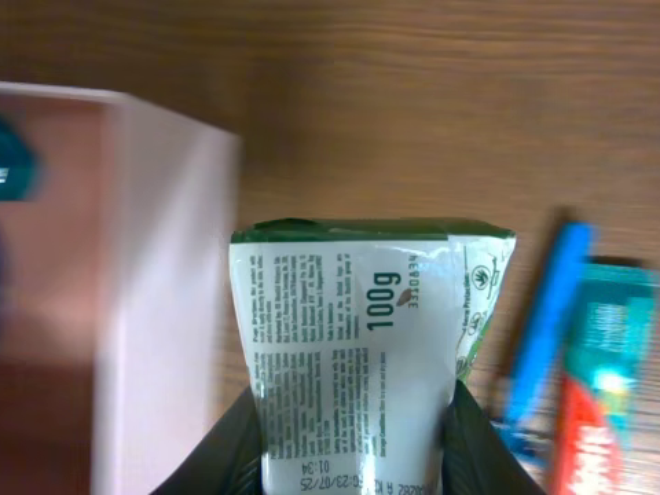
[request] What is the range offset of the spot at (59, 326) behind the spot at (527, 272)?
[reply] 4.8 cm
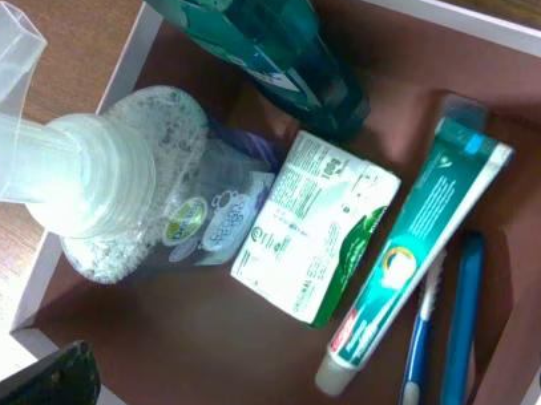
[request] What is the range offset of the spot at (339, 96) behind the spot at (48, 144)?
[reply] 7.0 cm
